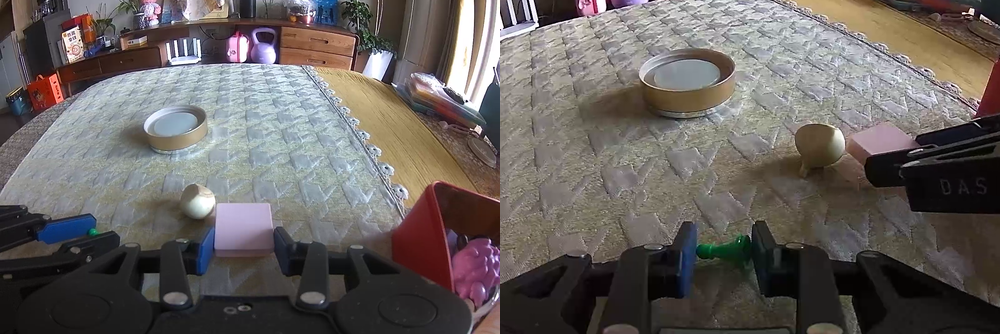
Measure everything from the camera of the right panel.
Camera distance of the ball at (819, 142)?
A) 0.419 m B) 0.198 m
B
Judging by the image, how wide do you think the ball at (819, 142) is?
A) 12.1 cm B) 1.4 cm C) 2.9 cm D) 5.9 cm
C
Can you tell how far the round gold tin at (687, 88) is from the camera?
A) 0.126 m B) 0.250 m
B
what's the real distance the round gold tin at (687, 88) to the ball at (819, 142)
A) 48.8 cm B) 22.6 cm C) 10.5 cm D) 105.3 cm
C
